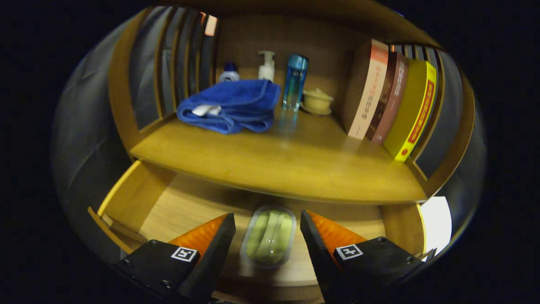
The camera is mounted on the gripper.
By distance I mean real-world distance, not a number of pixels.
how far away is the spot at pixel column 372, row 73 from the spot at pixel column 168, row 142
40cm

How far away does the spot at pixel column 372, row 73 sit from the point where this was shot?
21cm

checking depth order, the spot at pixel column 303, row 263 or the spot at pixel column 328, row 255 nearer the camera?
the spot at pixel column 328, row 255

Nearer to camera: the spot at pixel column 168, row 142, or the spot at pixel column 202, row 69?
the spot at pixel column 168, row 142

